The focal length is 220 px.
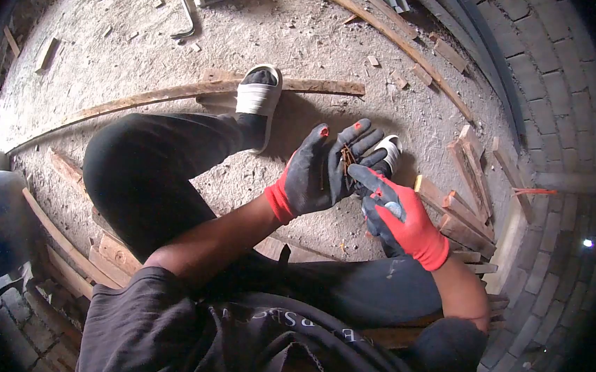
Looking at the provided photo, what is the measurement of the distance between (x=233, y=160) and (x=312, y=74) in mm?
412

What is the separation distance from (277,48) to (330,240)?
73.5 cm

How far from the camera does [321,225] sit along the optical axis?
747 mm

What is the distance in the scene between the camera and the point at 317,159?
12.22 inches

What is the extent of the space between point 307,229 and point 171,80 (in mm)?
737

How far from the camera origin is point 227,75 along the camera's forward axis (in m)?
0.602

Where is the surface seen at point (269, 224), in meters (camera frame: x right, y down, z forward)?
(-0.043, 0.058, 0.319)

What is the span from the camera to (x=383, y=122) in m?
0.768

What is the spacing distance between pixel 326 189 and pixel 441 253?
0.654 ft

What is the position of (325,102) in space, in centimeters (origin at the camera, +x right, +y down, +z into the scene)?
(9.9, -29.4, 71.4)

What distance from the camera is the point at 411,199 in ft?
0.795

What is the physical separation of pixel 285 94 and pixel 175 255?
0.611m

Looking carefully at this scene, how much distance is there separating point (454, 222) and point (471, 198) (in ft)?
0.772

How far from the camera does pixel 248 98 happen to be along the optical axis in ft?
1.793

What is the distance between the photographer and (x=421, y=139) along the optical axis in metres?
0.813

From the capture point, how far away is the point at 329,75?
0.712 meters

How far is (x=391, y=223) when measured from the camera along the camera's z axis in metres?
0.236

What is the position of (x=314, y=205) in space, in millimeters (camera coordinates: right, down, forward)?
(25, 29, 325)
